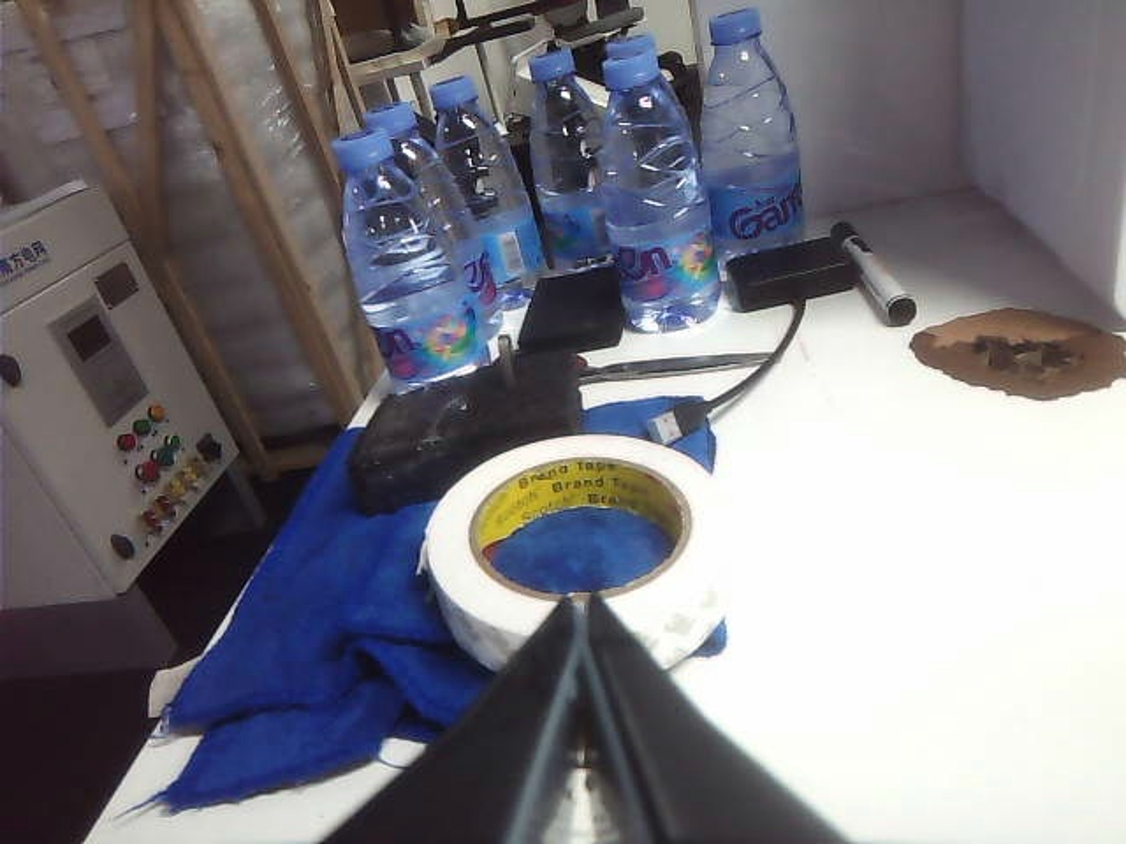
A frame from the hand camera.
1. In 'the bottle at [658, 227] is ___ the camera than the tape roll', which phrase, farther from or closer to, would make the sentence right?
farther from
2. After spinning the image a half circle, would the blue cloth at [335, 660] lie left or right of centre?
right
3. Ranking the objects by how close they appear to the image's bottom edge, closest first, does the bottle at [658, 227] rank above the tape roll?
no
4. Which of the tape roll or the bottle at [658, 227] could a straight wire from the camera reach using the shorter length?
the tape roll
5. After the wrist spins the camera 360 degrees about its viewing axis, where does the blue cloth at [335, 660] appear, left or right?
left
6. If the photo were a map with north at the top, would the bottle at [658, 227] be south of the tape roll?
no
